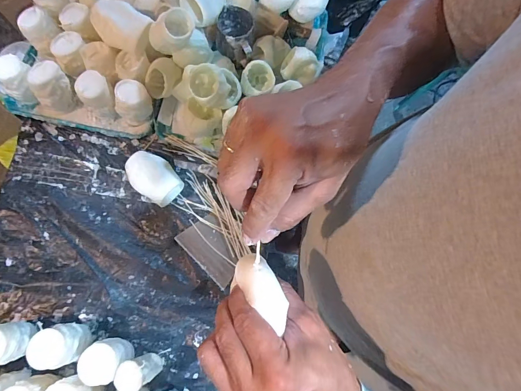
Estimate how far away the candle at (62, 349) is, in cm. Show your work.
Endpoints: (25, 358), (92, 335)
Actual size ≈ 12.0 cm
Apparent size = √((92 - 25)² + (358 - 335)²) = 71 px
Focal length ≈ 320 px
Depth = focal length × actual size / apparent size = 320 × 12.0 / 71 = 54.1 cm
